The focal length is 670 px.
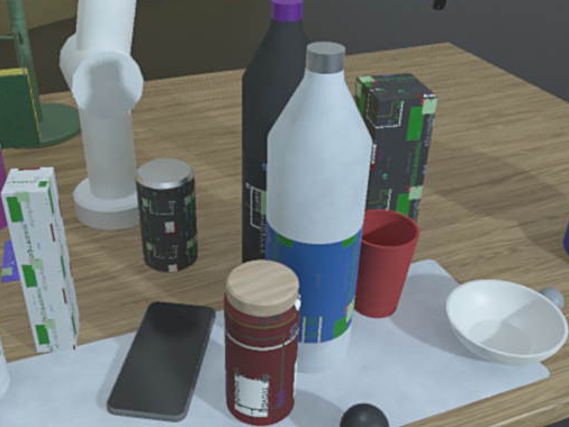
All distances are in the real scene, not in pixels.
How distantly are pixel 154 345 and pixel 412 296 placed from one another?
0.294m

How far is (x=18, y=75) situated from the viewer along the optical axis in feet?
2.979

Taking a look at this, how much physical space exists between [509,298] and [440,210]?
0.217 metres

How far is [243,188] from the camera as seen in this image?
0.735 metres

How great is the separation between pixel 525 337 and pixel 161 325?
1.246 ft

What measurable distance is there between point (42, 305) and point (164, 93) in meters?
0.687

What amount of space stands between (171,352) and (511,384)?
33.2 centimetres

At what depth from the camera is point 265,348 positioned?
0.539 m

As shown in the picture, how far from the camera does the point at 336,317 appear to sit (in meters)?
0.624

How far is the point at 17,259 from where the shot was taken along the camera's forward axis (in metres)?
0.599

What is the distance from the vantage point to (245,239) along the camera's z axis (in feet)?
2.509

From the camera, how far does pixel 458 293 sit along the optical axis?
715 millimetres

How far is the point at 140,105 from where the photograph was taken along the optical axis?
1195 mm

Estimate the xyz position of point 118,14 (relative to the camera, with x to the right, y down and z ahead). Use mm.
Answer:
(-184, -222, 736)

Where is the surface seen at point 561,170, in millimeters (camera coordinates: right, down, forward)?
(421, -66, 1031)

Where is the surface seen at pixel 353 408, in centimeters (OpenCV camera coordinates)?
(5.9, 16.6, 56.8)

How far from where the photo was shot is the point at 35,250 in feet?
1.959
